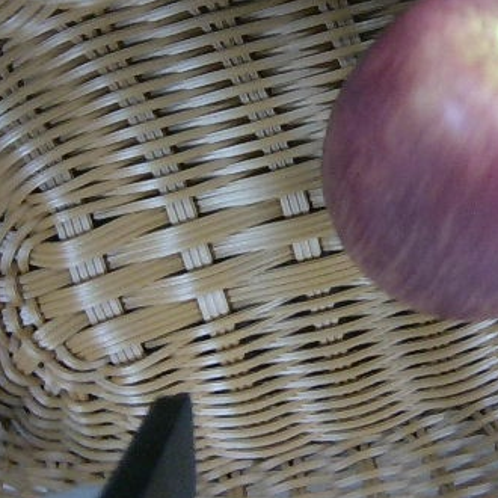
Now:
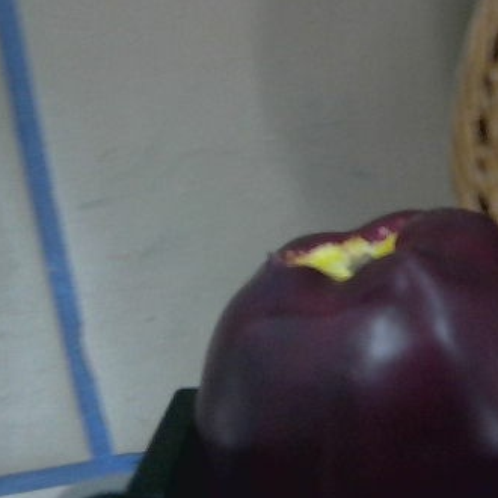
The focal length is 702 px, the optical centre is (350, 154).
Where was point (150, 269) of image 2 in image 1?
out of view
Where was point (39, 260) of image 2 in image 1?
out of view
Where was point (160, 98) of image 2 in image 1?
out of view
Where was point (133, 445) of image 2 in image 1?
out of view
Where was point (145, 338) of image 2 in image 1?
out of view
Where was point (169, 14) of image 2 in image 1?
out of view
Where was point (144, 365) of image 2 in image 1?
out of view
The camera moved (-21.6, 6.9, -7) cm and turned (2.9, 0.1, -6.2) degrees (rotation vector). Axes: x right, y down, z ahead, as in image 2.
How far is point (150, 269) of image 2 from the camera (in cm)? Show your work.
Match in image 1: out of view, so can't triangulate
Estimated depth ~ 29.3 cm
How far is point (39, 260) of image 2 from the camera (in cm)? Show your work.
Match in image 1: out of view, so can't triangulate
Estimated depth ~ 28.8 cm
